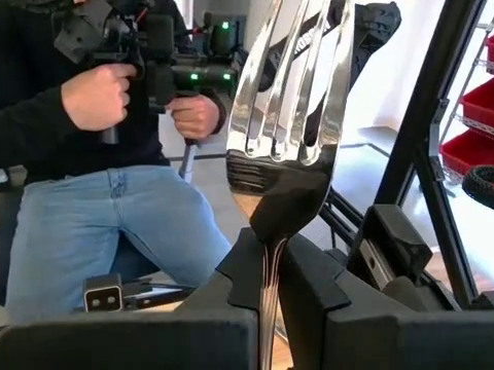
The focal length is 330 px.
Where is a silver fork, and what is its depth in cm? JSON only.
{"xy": [279, 170], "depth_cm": 7.8}
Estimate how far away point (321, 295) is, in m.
0.063
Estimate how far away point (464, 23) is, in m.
0.391
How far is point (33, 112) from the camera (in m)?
0.519
